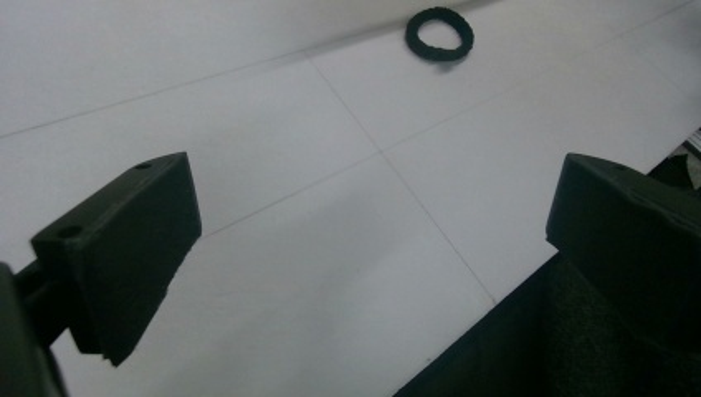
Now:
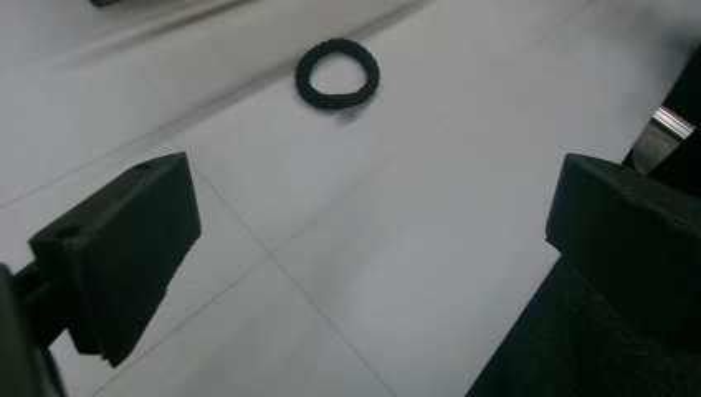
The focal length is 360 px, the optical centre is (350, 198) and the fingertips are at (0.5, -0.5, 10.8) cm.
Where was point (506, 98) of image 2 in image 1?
[577, 79]
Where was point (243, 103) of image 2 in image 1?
[365, 43]
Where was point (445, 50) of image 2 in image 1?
[529, 32]
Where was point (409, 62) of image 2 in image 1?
[498, 35]
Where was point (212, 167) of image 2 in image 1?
[339, 84]
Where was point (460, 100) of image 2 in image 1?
[538, 72]
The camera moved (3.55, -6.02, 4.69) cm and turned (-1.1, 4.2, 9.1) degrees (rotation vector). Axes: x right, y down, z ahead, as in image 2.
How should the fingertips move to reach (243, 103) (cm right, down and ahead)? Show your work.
Match in image 1: (365, 43)
Lens distortion: small
Corrected for the turn = (365, 43) rotated by (1.1, -4.2, -9.1) degrees = (313, 36)
Shift in x = 313 - 243 = 70 px
Pixels from centre = 313 - 350 = -37 px
Depth = (focal length * move right - pixels from centre * move ahead) / shift = (360 * 3.55 - (-37) * 4.69) / 70 = (1278 - (-173.53)) / 70 = 1451.53 / 70 = 20.7 cm
Right of the camera = (x - centre x) * depth / focal length = (243 - 350) * 20.7 / 360 = -6.2 cm
Down from the camera = (y - centre y) * depth / focal length = (103 - 198) * 20.7 / 360 = -5.5 cm
From the fingertips = (right, down, depth) - fingertips = (-6.2, -5.5, 20.7) - (0.5, -0.5, 10.8) = (-6.7, -5.0, 9.9) cm
Between the fingers? no
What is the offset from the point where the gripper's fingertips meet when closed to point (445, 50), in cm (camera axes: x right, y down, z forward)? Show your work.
Match in image 1: (529, 32)
Lens distortion: small
Corrected for the turn = (529, 32) rotated by (1.1, -4.2, -9.1) degrees = (471, 5)
Shift in y = 5 - 50 = -45 px
Pixels from centre = 5 - 198 = -193 px
Depth = (focal length * move down - pixels from centre * move ahead) / shift = (360 * (-6.02) - (-193) * 4.69) / (-45) = (-2167.2 - (-905.17)) / (-45) = -1262.03 / (-45) = 28.0 cm
Right of the camera = (x - centre x) * depth / focal length = (445 - 350) * 28.0 / 360 = 7.4 cm
Down from the camera = (y - centre y) * depth / focal length = (50 - 198) * 28.0 / 360 = -11.5 cm
From the fingertips = (right, down, depth) - fingertips = (7.4, -11.5, 28.0) - (0.5, -0.5, 10.8) = (6.9, -11.0, 17.2) cm
Between the fingers? no
